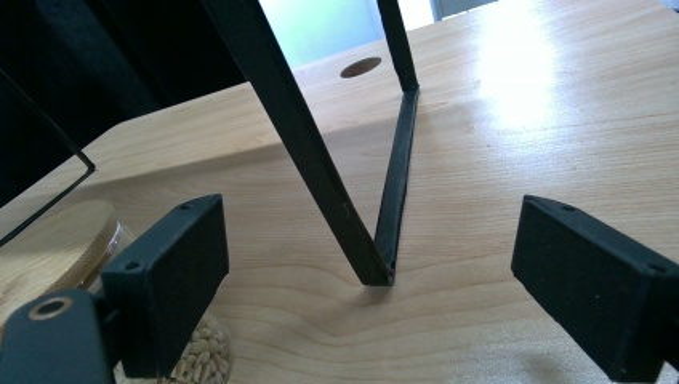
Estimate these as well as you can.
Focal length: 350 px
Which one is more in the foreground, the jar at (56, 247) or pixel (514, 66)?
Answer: the jar at (56, 247)
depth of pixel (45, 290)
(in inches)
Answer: 3.7 in
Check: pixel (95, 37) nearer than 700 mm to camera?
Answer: no
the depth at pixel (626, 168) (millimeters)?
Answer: 157 mm
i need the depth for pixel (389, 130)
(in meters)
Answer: 0.263 m
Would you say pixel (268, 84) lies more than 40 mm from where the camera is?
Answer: yes
